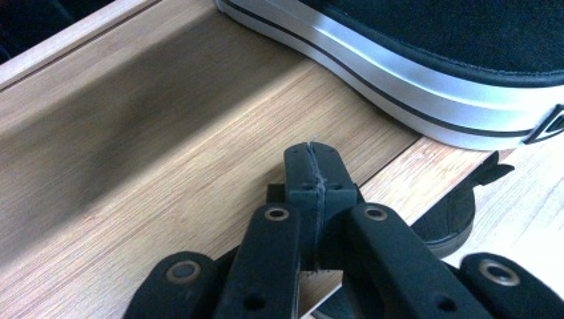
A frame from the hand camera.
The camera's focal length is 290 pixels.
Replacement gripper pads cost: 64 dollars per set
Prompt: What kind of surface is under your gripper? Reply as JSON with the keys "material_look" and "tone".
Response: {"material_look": "wood grain", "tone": "light brown"}

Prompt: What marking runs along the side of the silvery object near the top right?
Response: A thin dark stripe runs along its curved silvery side.

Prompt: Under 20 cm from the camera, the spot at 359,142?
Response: Yes

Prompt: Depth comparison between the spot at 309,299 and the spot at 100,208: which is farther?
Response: When the spot at 309,299 and the spot at 100,208 are compared by camera distance, the farther is the spot at 100,208.

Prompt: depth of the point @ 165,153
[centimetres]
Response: The distance between the lens and the point @ 165,153 is 13.1 cm.

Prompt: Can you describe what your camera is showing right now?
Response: Black gripper fingers reach over a light wood-grain surface, with a silver-sided, dark-topped object at the upper right and a black strap-like item at the lower right.

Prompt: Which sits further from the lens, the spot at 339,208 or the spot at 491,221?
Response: Between the spot at 339,208 and the spot at 491,221, the one that lies farther from the camera is the spot at 491,221.

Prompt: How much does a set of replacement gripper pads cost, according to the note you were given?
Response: 64 dollars per set

